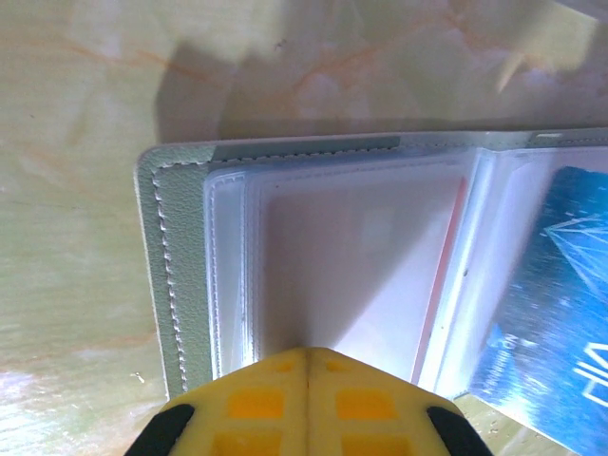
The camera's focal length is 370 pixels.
Input: nearer the camera? the point at [61, 247] or the point at [152, 382]
a) the point at [61, 247]
b) the point at [152, 382]
Output: a
Input: What's the range from the camera to the point at [246, 309]?
a) 4 centimeters
b) 8 centimeters
Output: b
Input: depth from camera for the point at [202, 302]
a) 8 centimeters
b) 12 centimeters
Output: a
